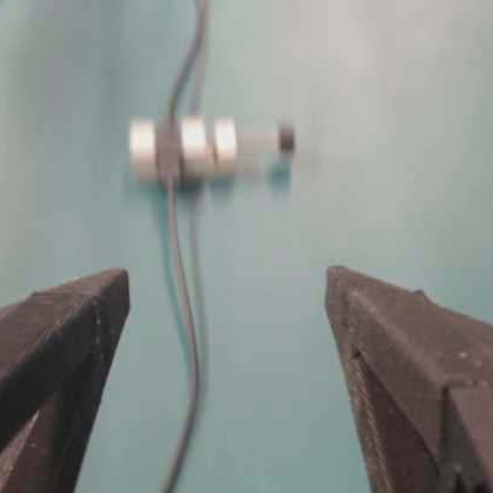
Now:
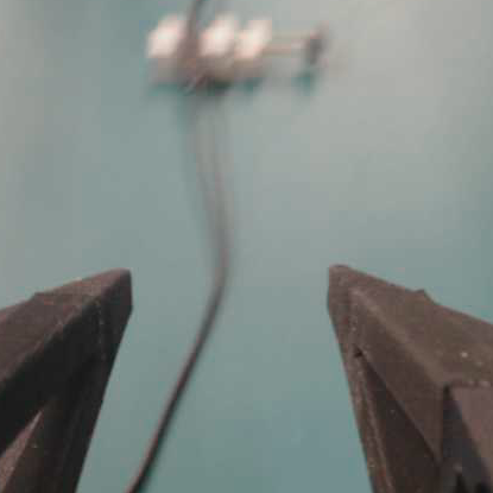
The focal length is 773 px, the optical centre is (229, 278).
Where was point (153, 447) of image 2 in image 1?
out of view
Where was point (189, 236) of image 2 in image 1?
[167, 333]
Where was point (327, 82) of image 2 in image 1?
[299, 178]
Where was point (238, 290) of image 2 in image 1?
[214, 385]
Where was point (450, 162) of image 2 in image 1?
[418, 254]
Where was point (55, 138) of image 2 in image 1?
[38, 237]
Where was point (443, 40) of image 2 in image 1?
[409, 136]
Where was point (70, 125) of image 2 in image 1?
[53, 223]
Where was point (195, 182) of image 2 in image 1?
[173, 278]
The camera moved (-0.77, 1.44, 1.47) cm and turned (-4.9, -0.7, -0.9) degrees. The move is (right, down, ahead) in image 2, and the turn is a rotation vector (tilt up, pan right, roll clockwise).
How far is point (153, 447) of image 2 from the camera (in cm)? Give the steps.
In image 1: out of view, so can't triangulate
Depth by eye ≈ 31.6 cm
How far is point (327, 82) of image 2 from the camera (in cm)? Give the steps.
In image 1: (299, 178)
Lens distortion: small
Corrected for the turn = (299, 178) rotated by (4.9, 0.7, 0.9) degrees = (312, 111)
Shift in y = 111 - 82 = 29 px
Pixels from centre = 111 - 278 = -167 px
Depth = (focal length * move down - pixels from centre * move ahead) / shift = (773 * 1.44 - (-167) * 1.47) / 29 = (1113.12 - (-245.49)) / 29 = 1358.61 / 29 = 46.8 cm
